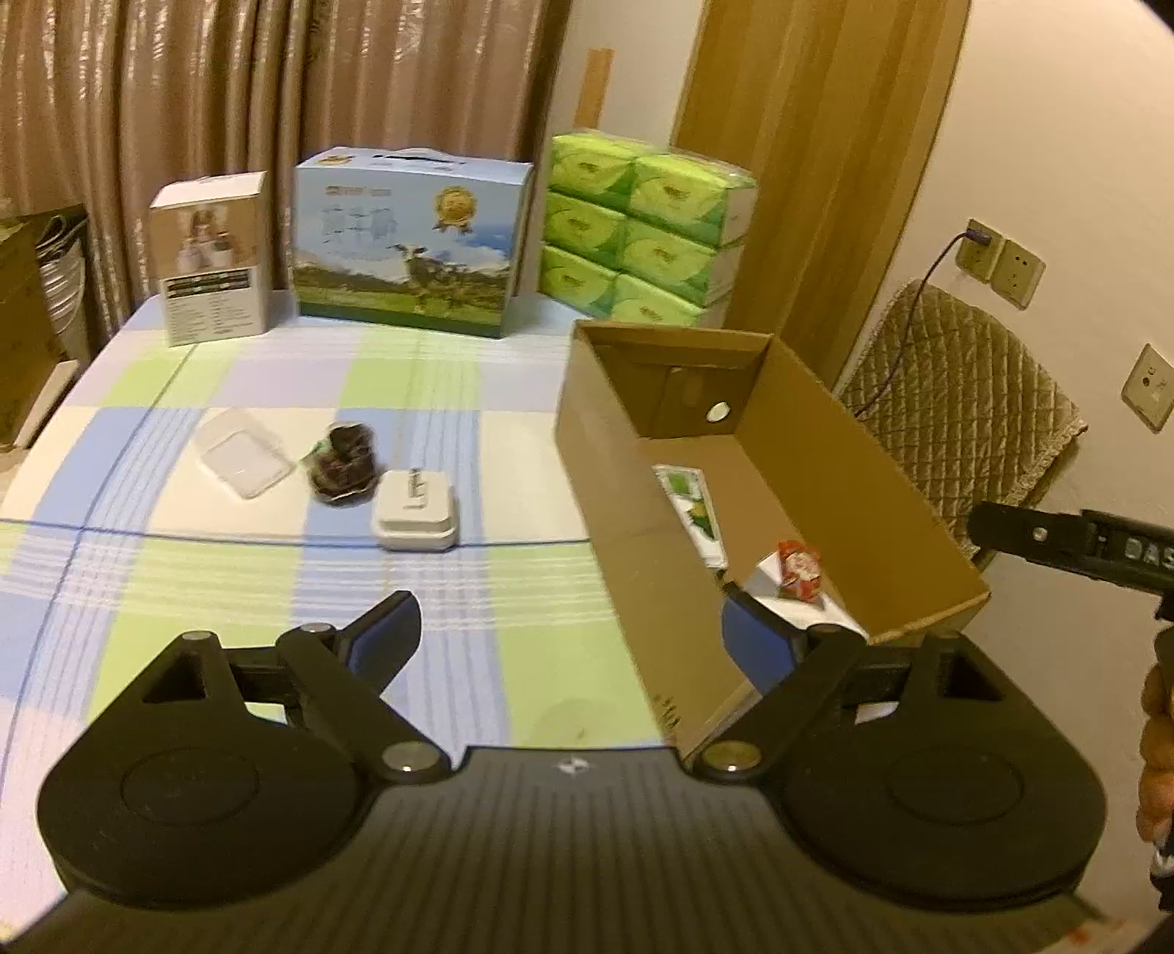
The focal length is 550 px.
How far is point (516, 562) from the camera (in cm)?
42.3
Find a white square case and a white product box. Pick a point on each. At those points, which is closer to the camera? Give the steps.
White square case: at (415, 509), depth ~ 40.3 cm
White product box: at (213, 257), depth ~ 49.6 cm
Comparison: 40.3 < 49.6
Answer: white square case
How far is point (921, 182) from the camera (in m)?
0.765
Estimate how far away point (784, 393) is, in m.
0.514
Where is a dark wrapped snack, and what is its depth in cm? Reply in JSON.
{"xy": [341, 466], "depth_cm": 41.8}
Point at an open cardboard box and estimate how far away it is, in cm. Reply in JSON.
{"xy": [660, 587], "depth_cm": 32.3}
